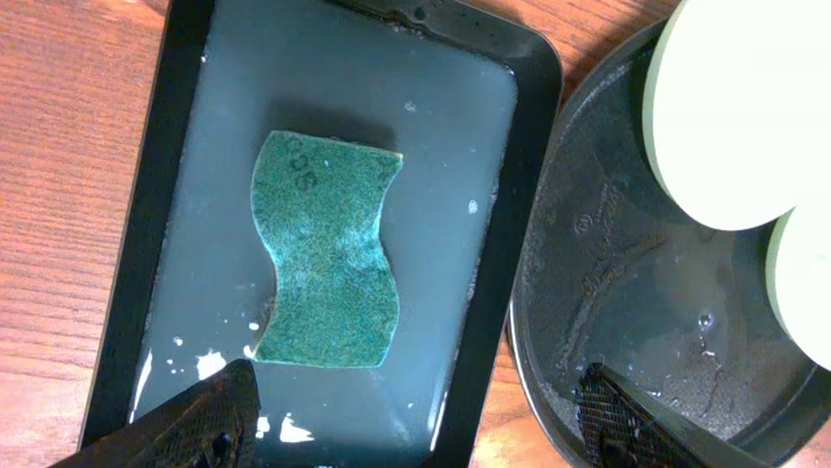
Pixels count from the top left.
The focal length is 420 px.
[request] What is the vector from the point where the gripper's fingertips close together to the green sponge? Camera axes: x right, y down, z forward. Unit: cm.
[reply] [-4.7, -6.1, 11.1]
